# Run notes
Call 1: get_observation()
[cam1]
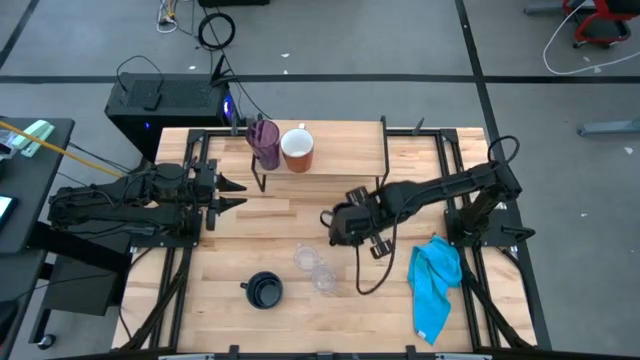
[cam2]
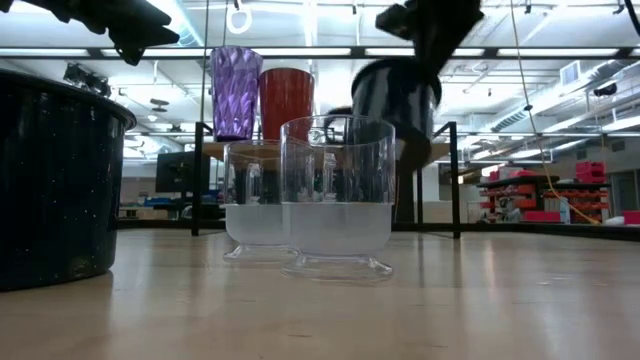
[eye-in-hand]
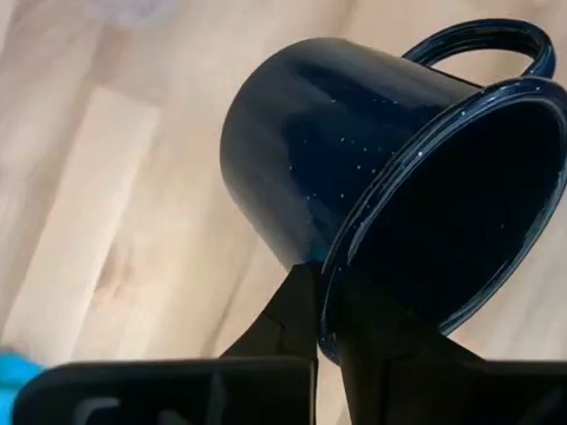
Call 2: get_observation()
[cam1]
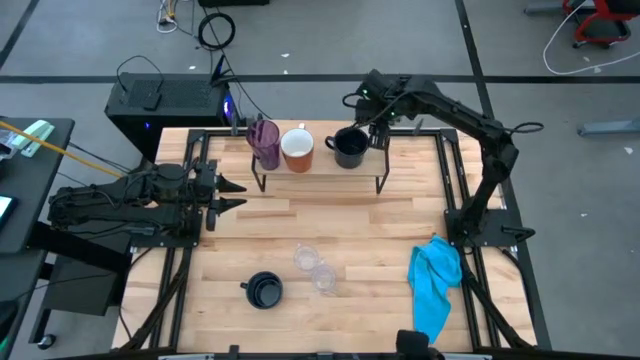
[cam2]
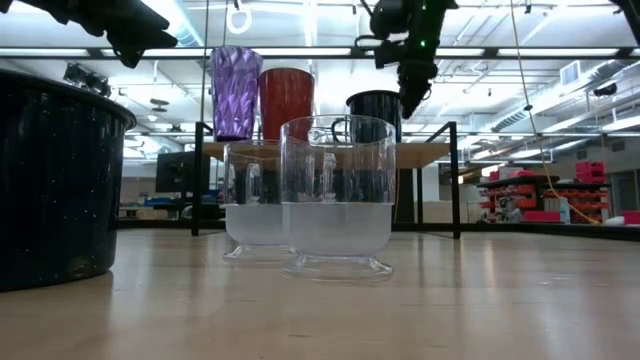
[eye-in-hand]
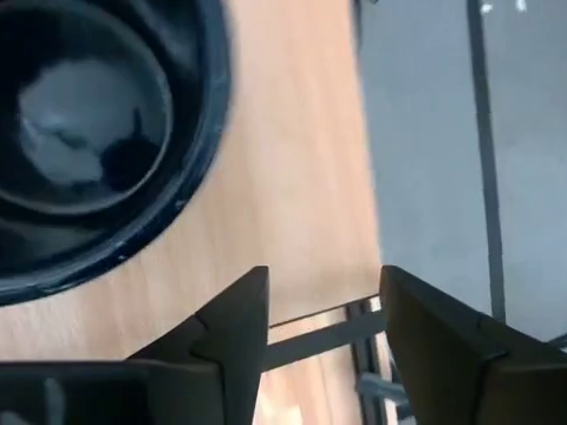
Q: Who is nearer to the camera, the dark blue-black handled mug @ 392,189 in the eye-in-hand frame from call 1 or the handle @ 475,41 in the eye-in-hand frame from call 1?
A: dark blue-black handled mug
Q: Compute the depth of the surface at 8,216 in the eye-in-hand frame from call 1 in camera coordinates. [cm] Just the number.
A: 24.4
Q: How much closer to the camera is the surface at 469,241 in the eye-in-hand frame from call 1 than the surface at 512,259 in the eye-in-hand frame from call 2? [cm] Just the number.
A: 114.3
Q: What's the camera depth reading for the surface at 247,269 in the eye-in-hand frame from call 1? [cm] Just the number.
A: 28.1
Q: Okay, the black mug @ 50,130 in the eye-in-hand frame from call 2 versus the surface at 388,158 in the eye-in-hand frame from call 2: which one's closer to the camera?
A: black mug @ 50,130 in the eye-in-hand frame from call 2
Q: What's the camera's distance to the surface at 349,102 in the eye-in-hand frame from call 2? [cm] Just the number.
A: 19.5
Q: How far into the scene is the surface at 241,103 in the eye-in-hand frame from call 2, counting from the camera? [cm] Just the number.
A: 17.9
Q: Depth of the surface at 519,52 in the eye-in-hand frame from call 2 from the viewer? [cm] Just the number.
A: 123.8
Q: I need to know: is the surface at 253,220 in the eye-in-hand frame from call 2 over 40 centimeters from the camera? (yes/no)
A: No
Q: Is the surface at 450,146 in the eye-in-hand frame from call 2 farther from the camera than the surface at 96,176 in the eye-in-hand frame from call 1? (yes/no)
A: Yes
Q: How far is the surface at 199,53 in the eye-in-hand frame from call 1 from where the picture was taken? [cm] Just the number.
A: 24.4
